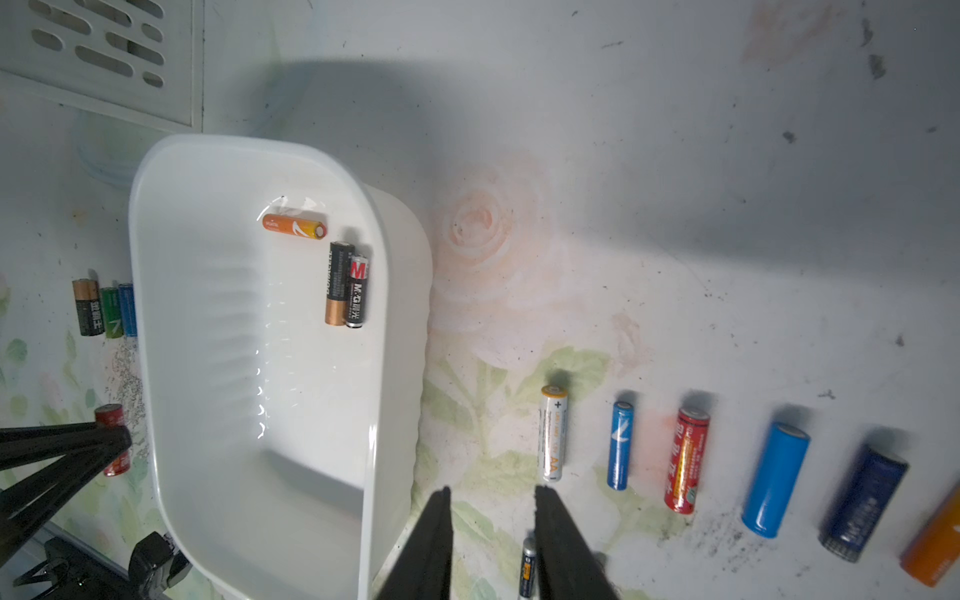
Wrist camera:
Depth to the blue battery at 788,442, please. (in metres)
Close to 0.148 m.
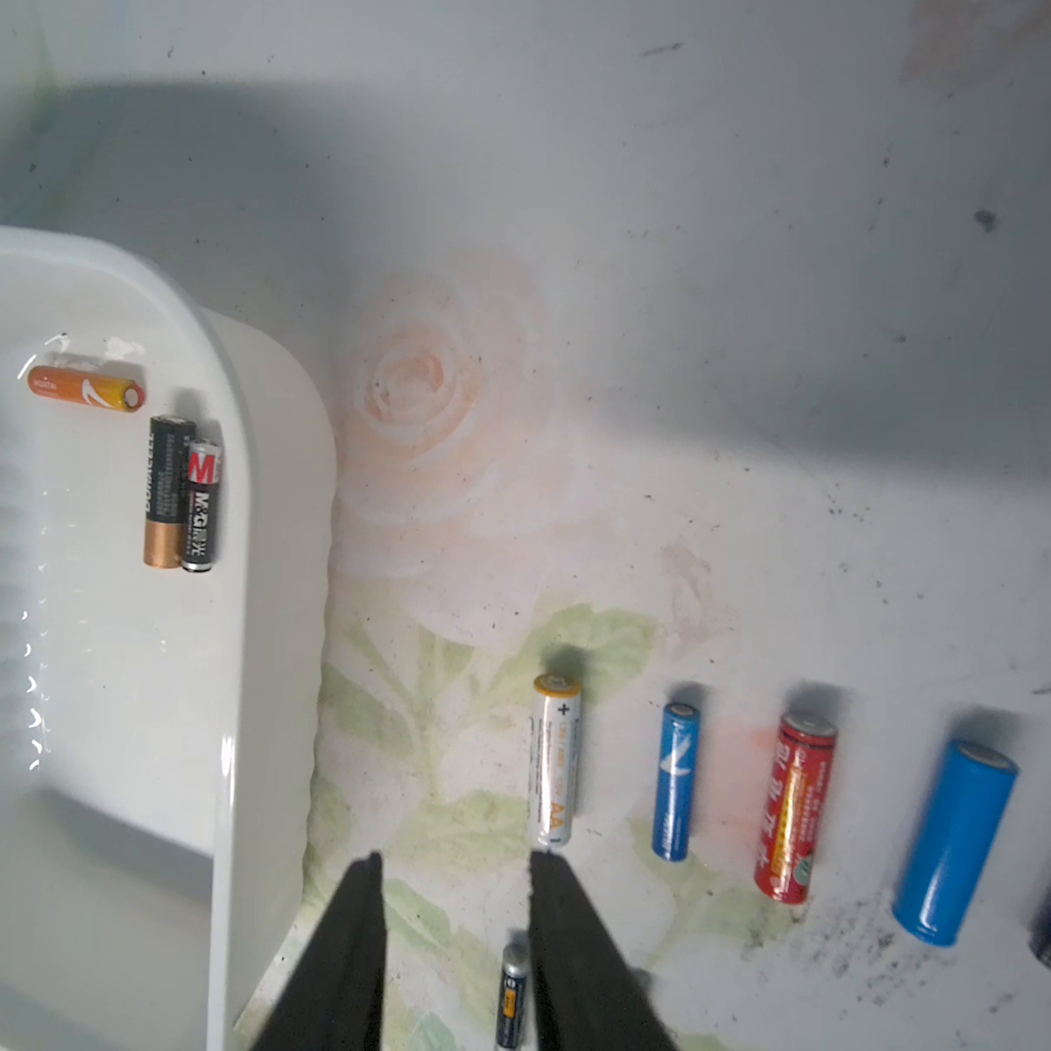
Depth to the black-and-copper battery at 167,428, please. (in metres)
Close to 0.197 m.
